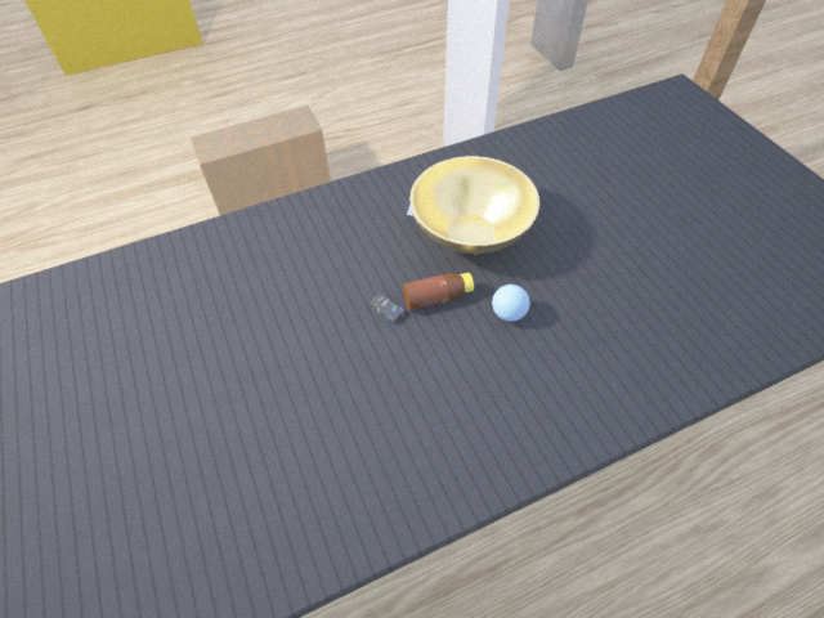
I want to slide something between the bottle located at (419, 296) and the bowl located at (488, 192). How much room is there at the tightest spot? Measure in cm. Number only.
3
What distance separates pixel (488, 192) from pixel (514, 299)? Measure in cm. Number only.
26
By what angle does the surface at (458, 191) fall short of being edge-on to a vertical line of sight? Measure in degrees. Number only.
43
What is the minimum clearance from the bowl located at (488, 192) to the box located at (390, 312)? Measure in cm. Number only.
12
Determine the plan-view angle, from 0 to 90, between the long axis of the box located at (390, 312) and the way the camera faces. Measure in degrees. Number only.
48
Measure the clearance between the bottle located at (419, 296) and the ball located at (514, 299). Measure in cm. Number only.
4
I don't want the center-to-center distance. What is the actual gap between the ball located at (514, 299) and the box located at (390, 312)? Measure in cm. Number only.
14
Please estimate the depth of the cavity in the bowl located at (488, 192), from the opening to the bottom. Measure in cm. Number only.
8
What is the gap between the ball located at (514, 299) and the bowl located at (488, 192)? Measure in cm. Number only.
6
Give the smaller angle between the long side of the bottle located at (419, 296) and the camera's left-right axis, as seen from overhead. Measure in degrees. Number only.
16
